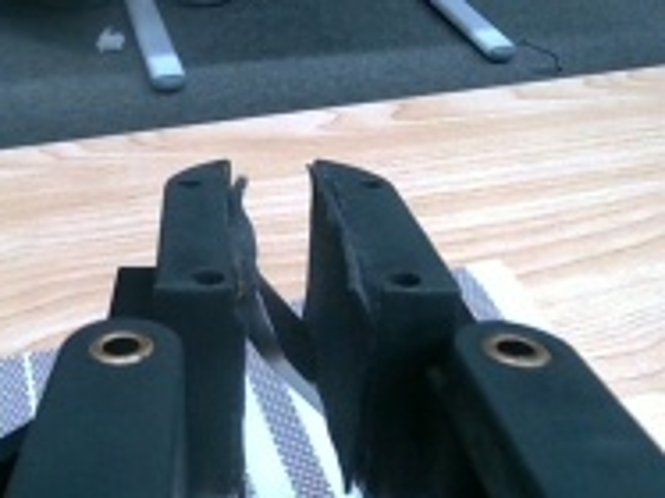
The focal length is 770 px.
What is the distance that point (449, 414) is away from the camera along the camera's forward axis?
0.076m

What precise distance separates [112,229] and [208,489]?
0.237 meters

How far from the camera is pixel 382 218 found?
94 millimetres

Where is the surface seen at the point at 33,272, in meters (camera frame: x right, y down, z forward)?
(-0.113, 0.009, 0.281)

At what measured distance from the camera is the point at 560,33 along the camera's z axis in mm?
1878

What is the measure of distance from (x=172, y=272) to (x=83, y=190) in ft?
0.846

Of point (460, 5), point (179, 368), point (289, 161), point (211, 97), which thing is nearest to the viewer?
point (179, 368)

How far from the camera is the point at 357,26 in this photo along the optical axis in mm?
1750

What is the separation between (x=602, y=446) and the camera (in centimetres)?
6.4

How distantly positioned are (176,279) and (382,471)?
0.030 metres

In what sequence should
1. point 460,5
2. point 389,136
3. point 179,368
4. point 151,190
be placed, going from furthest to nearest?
point 460,5
point 389,136
point 151,190
point 179,368

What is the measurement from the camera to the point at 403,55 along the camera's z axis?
1.690 metres

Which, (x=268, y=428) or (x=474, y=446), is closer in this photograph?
(x=474, y=446)

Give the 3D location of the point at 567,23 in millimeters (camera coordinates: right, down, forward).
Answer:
(550, -543, 1925)

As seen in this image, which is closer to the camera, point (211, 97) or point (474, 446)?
point (474, 446)

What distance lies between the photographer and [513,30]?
185.7cm

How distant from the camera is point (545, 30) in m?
1.879

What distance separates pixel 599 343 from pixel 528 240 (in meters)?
0.054

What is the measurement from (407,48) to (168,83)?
55.6 centimetres

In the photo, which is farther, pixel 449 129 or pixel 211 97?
pixel 211 97

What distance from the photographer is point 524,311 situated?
31.1 cm

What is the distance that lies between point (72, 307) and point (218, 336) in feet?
0.695

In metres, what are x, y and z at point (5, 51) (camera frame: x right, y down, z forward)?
(-0.668, -0.403, 1.474)
